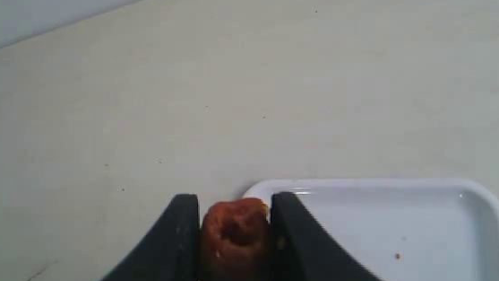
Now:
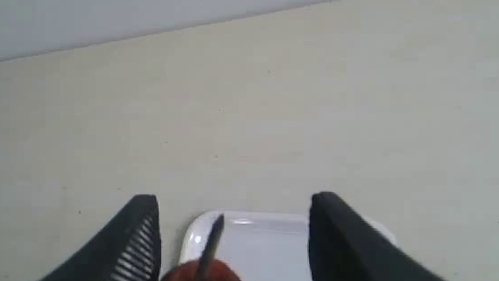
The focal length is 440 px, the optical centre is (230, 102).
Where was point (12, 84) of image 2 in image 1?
[44, 60]
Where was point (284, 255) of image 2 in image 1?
[356, 227]
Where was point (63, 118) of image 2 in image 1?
[96, 90]
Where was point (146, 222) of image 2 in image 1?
on the gripper
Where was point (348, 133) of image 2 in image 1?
[424, 75]
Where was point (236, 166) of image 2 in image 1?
[288, 127]
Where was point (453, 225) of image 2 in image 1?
out of view
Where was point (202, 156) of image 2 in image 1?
[248, 119]
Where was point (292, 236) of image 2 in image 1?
[363, 205]
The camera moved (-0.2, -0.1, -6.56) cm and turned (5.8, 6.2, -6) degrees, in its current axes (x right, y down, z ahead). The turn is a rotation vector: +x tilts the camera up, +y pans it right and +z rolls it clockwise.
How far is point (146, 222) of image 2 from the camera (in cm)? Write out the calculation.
Same point in image 1: it moves with the camera, so can't triangulate
Estimated depth: about 10.2 cm
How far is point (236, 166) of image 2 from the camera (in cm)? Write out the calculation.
Same point in image 1: (288, 127)
Lens distortion: small
With the camera's turn undone = (288, 127) rotated by (-5.8, -6.2, 6) degrees = (235, 175)
Disparity in y = 175 - 166 = 9 px, too small to triangulate
Estimated depth: about 46.0 cm
